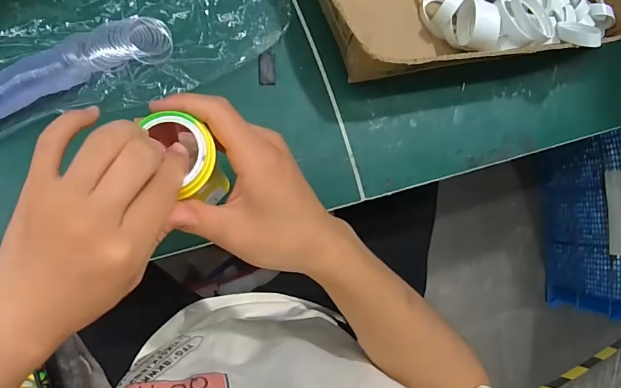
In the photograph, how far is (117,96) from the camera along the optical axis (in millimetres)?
373

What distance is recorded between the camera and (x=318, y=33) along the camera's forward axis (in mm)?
414

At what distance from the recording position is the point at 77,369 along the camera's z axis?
1007 millimetres

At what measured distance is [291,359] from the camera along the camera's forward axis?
344 mm

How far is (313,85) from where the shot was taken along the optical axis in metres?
0.410

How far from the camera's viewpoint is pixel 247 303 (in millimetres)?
536

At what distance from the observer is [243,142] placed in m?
0.237

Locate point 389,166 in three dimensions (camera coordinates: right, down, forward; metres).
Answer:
(0.080, -0.028, 0.420)

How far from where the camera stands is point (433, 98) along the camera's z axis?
43.0 centimetres

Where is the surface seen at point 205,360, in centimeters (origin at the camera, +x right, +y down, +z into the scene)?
(-9.6, 15.9, 37.9)

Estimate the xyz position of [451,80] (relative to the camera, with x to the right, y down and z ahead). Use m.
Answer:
(0.157, -0.121, 0.431)

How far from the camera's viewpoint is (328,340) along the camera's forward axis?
1.294ft
